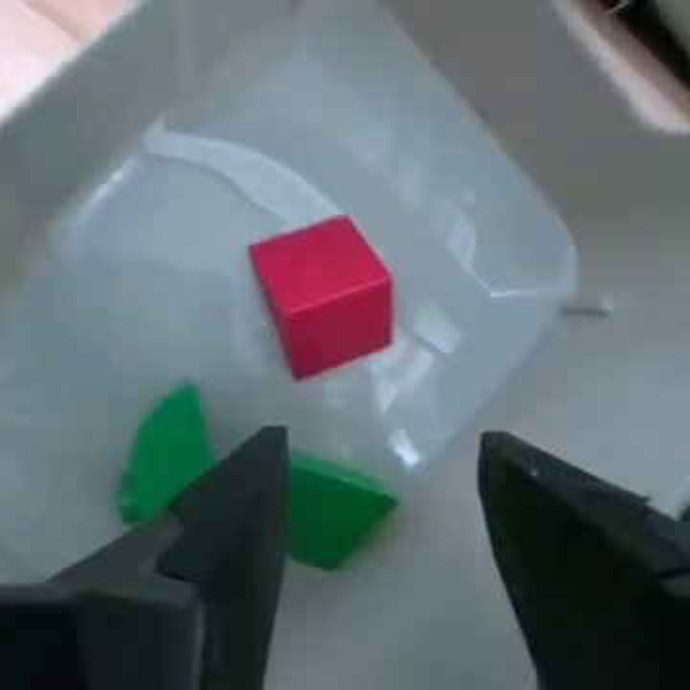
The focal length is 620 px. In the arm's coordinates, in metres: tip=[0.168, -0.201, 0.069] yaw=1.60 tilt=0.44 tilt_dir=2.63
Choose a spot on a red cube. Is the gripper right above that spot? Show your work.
Red cube: at (321, 290)
Where the gripper would land: (309, 418)
Offset right in the picture ~ -0.001 m
Offset up in the picture ~ 0.034 m
Picture right, in the arm's axes = (cos(yaw), sin(yaw)) = (cos(1.60), sin(1.60)) = (-0.029, 1.000)
Picture up, in the arm's axes = (-sin(yaw), cos(yaw)) = (-1.000, -0.029)
Move = offset right * picture right + offset up * picture up = -0.001 * (-0.029, 1.000) + 0.034 * (-1.000, -0.029) = (-0.034, -0.002) m
Goal = tip + move = (0.168, -0.201) + (-0.034, -0.002) = (0.134, -0.203) m
Length of the move = sqrt((-0.034)**2 + (-0.002)**2) = 0.034 m
Lined up (within 0.02 m)? 0.034 >= 0.02, so no
